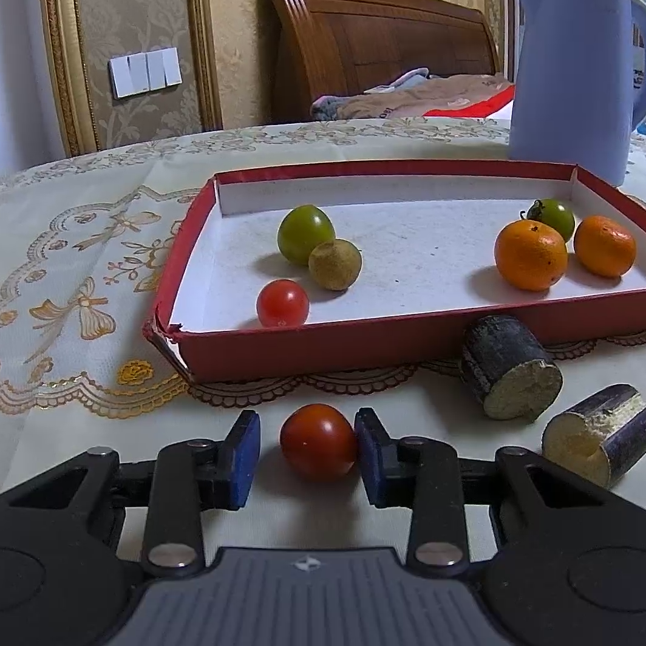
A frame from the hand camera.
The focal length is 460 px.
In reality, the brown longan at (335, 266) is 29 millimetres wide.
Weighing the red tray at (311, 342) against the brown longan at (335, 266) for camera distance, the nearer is the red tray.
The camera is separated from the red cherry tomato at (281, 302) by 206 millimetres.
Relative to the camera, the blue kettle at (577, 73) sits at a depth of 354 millimetres.
